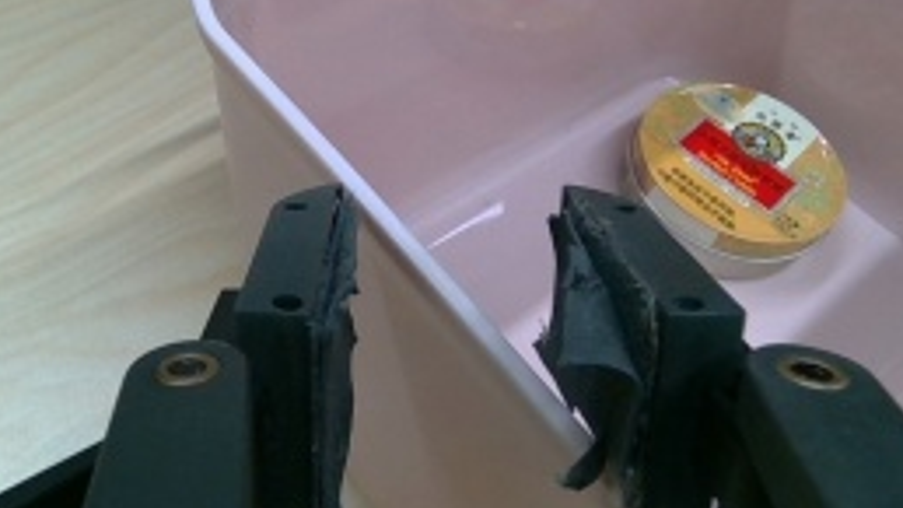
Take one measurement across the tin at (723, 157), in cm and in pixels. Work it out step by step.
Real size ≈ 6.9 cm
Endpoints: (663, 97), (811, 246)
Size in pixels = √((811 - 663)² + (246 - 97)²) = 210 px
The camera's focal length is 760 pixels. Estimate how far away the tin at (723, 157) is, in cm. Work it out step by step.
Distance = focal length × real size / size in pixels = 760 × 6.9 / 210 = 25.0 cm
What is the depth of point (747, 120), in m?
0.263
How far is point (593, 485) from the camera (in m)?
0.084
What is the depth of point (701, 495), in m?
0.077
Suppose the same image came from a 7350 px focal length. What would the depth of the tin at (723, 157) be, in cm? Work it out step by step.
Distance = focal length × real size / size in pixels = 7350 × 6.9 / 210 = 241.5 cm
